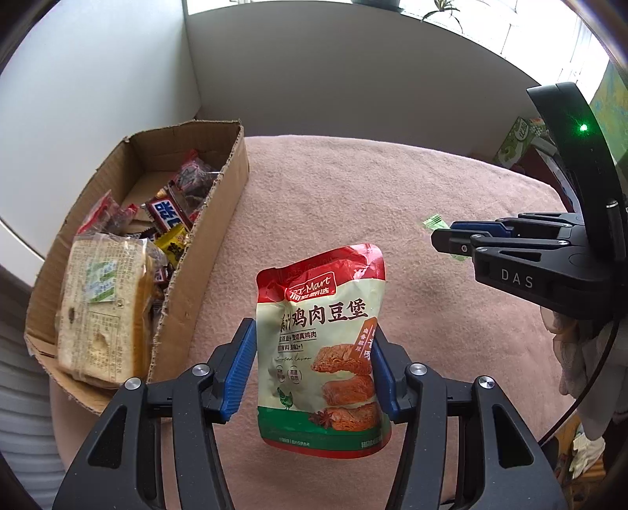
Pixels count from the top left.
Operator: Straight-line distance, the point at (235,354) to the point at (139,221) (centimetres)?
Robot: approximately 20.6 centimetres
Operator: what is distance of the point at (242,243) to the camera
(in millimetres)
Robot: approximately 201 millimetres
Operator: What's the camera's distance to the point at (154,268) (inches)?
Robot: approximately 5.8 inches
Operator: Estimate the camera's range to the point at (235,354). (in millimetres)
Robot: approximately 86 millimetres
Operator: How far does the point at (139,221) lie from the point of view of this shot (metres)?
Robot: approximately 0.205 metres
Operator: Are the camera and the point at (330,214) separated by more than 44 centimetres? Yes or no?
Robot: no
